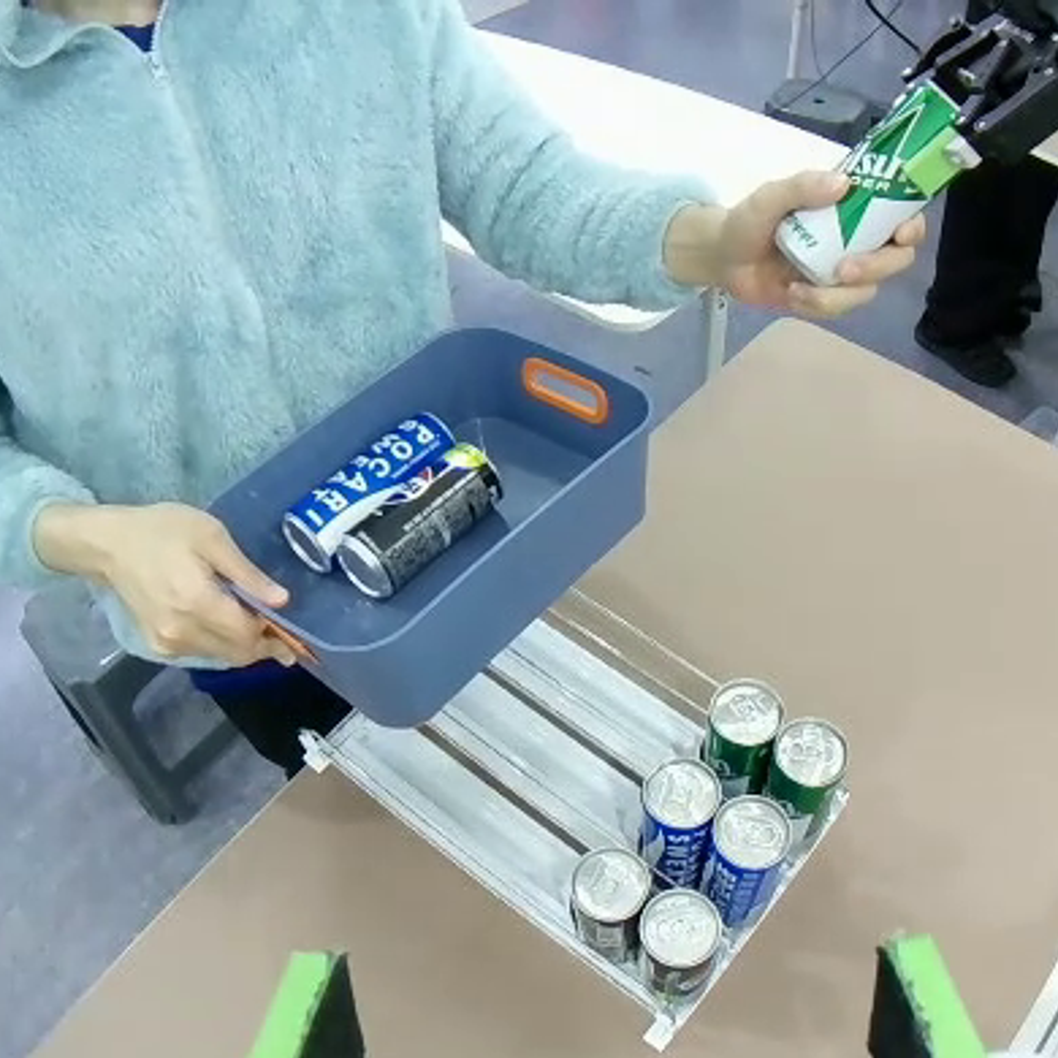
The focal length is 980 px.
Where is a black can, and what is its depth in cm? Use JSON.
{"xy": [454, 495], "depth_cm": 64.2}
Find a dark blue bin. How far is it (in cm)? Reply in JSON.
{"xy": [562, 427], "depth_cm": 71.8}
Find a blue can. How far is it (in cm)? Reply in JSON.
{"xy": [316, 527], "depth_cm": 63.4}
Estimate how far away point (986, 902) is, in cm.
73.4
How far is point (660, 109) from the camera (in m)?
1.428
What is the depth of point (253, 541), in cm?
64.8
